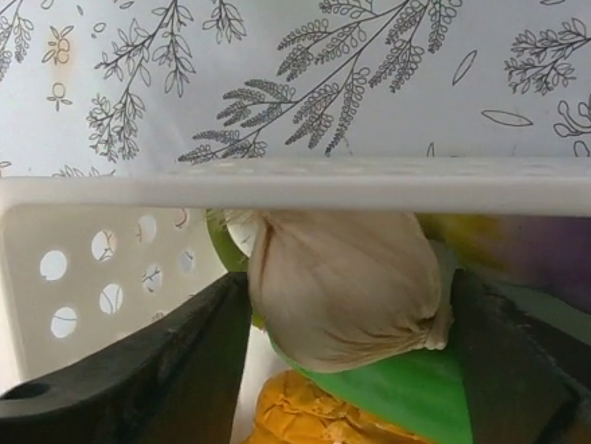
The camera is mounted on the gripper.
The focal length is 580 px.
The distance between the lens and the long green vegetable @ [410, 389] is 153mm.
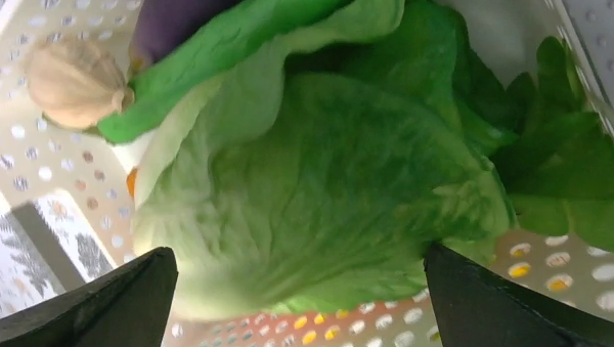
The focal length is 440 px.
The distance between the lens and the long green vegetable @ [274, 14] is 165mm.
